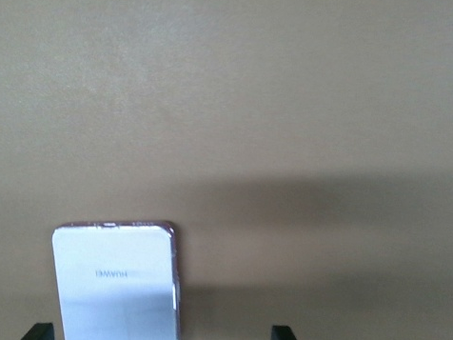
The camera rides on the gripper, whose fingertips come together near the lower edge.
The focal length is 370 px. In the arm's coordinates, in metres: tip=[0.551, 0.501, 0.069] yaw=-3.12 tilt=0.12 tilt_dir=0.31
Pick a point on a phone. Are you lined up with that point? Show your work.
Phone: pixel (115, 268)
Going straight down, the gripper lands at: (183, 284)
Offset right in the image ≈ -0.038 m
Offset up in the image ≈ 0.014 m
Image right, in the arm's axes = (cos(yaw), sin(yaw)) = (cos(-3.12), sin(-3.12)) = (-1.000, -0.022)
Image up, in the arm's axes = (-sin(yaw), cos(yaw)) = (0.022, -1.000)
Move = offset right × image right + offset up × image up = -0.038 × (-1.000, -0.022) + 0.014 × (0.022, -1.000) = (0.038, -0.013) m
Goal = tip + move = (0.551, 0.501) + (0.038, -0.013) = (0.589, 0.488) m
Length of the move = √(0.038² + (-0.013)²) = 0.040 m
Lined up (within 0.02 m)? 0.040 ≥ 0.02, so no
